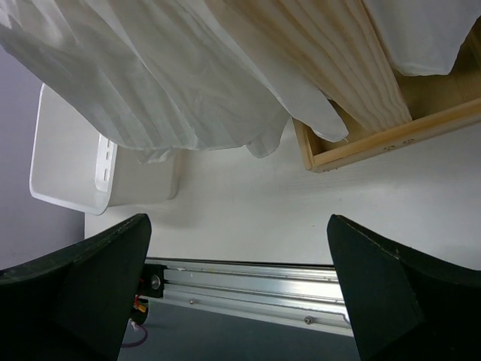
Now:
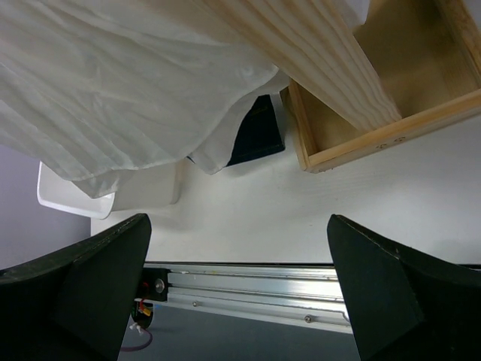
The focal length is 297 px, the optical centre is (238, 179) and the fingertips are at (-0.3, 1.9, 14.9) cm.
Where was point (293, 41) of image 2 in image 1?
[315, 39]
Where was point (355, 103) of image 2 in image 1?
[368, 104]
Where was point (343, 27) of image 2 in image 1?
[370, 25]
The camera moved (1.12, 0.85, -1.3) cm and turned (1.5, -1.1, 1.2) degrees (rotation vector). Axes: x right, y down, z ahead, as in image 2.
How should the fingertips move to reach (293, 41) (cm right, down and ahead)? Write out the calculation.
In image 1: (315, 39)
Lens distortion: small
With the camera's turn undone = (315, 39) rotated by (-1.5, 1.1, -1.2) degrees = (317, 46)
Parallax in x = 317 - 293 = 24 px
Pixels from centre = 317 - 238 = 79 px
Depth = (focal length * move right - pixels from centre * move ahead) / parallax = (297 * 1.12 - 79 * (-1.3)) / 24 = (332.64 - (-102.7)) / 24 = 435.34 / 24 = 18.1 cm
Right of the camera = (x - centre x) * depth / focal length = (293 - 238) * 18.1 / 297 = 3.4 cm
Down from the camera = (y - centre y) * depth / focal length = (41 - 179) * 18.1 / 297 = -8.4 cm
From the fingertips = (right, down, depth) - fingertips = (3.4, -8.4, 18.1) - (-0.3, 1.9, 14.9) = (3.7, -10.3, 3.2) cm
Would the fingertips close on that exact spot? no
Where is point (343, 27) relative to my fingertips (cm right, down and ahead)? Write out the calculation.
In image 1: (370, 25)
Lens distortion: small
With the camera's turn undone = (370, 25) rotated by (-1.5, 1.1, -1.2) degrees = (372, 31)
Parallax in x = 372 - 343 = 29 px
Pixels from centre = 372 - 238 = 134 px
Depth = (focal length * move right - pixels from centre * move ahead) / parallax = (297 * 1.12 - 134 * (-1.3)) / 29 = (332.64 - (-174.2)) / 29 = 506.84 / 29 = 17.5 cm
Right of the camera ~ 6.3 cm
Down from the camera ~ -9.1 cm
From the fingertips = (right, down, depth) - fingertips = (6.3, -9.1, 17.5) - (-0.3, 1.9, 14.9) = (6.6, -11.0, 2.6) cm
Would the fingertips close on that exact spot? no
